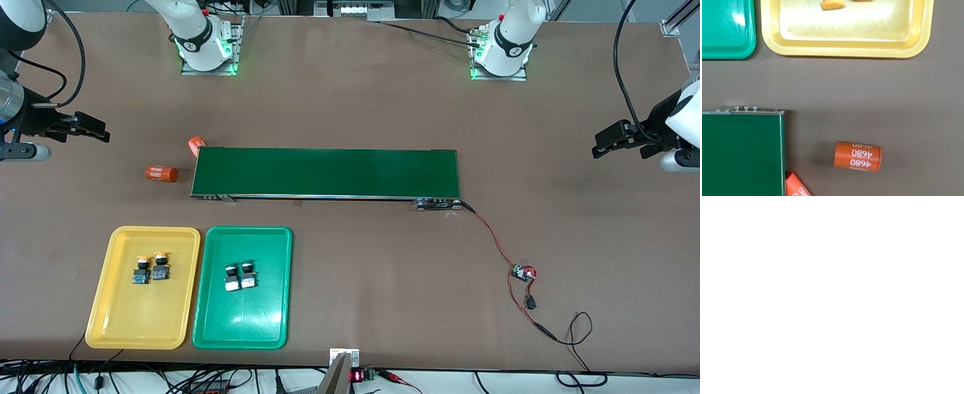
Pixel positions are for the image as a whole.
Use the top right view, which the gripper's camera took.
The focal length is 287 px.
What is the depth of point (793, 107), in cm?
51.1
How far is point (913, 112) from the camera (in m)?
0.504
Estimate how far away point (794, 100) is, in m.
0.508
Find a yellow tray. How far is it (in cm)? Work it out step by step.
Position in the image: (848, 38)
Edge pixels: (761, 9), (932, 9)
Apparent size = 932 - 761 = 171 px
Physical size: about 26.6 cm
Depth = focal length * physical size / apparent size = 287 * 26.6 / 171 = 44.6 cm
